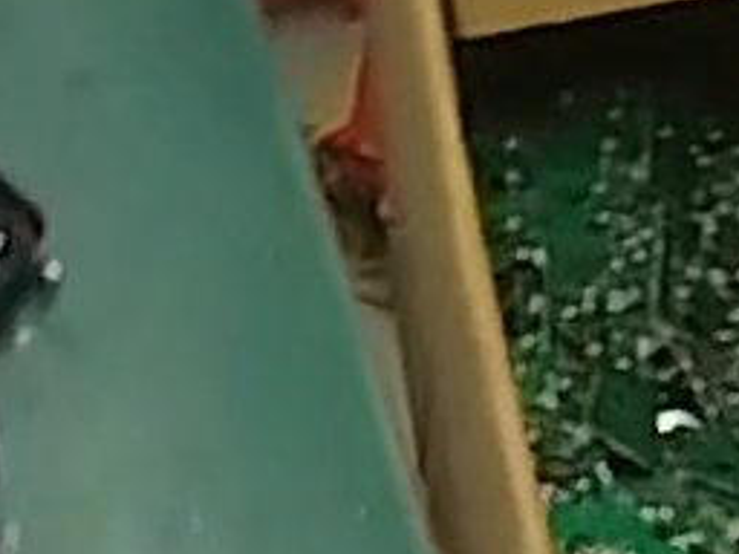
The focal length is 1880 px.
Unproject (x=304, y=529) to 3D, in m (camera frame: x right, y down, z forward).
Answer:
(-0.021, 0.081, 0.603)

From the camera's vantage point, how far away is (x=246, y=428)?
626 mm

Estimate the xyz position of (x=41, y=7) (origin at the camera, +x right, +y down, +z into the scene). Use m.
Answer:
(-0.122, -0.101, 0.702)

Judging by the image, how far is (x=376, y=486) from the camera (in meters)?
0.61

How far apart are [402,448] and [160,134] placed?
5.98 inches

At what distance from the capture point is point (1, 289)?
2.064 feet

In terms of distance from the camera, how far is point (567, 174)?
82.9cm

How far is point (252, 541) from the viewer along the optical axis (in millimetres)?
599

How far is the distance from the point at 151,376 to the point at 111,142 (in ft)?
0.31

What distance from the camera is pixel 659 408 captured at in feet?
2.50

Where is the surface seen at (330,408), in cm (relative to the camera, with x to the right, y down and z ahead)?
(-1.3, 4.4, 63.3)

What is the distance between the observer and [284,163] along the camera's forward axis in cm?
68.8

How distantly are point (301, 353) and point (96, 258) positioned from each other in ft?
0.26

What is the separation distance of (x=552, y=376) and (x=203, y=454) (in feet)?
0.63

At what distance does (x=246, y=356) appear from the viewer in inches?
25.24

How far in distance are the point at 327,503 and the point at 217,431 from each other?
46 mm

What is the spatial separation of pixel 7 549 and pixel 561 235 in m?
0.31

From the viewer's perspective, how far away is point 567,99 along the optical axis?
85.3 centimetres
